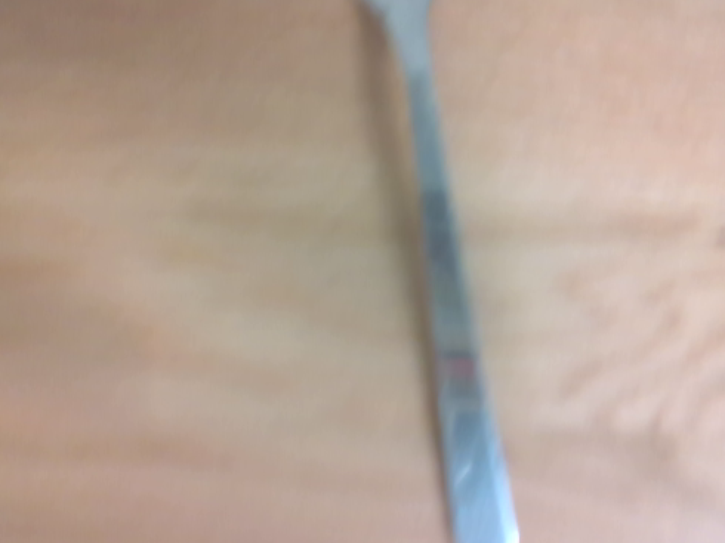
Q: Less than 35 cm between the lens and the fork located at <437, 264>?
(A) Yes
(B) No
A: A
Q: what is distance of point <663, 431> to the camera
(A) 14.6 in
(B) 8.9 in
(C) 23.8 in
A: B
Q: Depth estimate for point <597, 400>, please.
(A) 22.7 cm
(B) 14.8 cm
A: A
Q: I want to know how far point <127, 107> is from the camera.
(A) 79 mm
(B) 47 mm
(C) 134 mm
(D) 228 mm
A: D
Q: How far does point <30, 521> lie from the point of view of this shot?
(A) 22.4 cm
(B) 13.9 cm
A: A
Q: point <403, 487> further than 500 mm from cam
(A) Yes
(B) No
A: B
